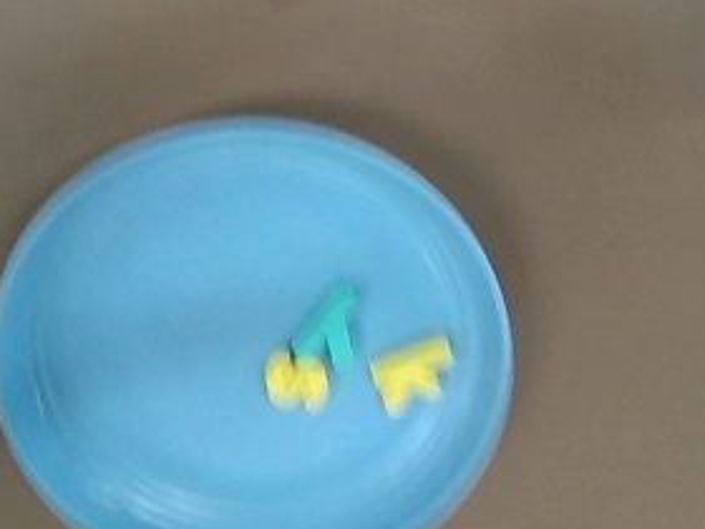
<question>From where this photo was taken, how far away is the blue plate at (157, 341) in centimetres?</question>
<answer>Roughly 38.5 cm.</answer>
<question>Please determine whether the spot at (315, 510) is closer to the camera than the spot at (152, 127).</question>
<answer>Nope.</answer>
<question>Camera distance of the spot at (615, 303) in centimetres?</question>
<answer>Roughly 39.8 cm.</answer>
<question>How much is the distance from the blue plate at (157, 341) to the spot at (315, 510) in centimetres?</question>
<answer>Roughly 10.0 cm.</answer>
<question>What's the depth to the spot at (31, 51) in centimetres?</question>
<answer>Roughly 34.5 cm.</answer>
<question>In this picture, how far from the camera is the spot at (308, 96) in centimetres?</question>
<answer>Roughly 35.8 cm.</answer>
